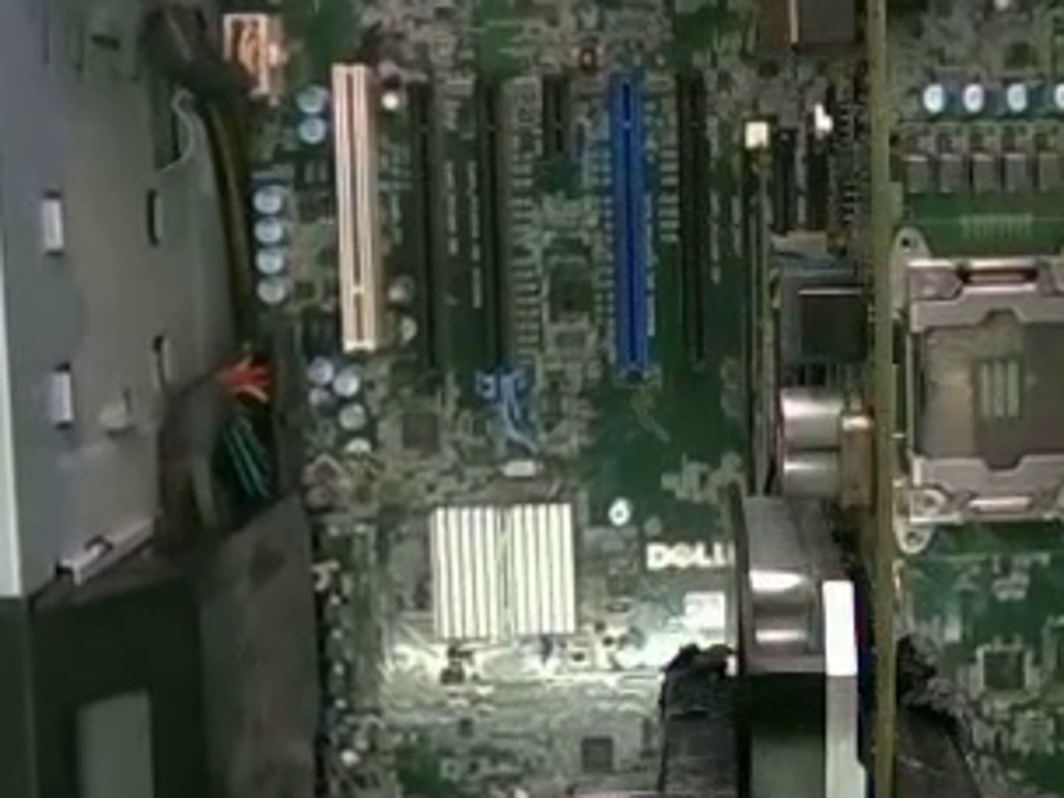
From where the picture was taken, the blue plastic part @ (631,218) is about 427 mm away.
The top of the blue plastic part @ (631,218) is 30 mm above the table.
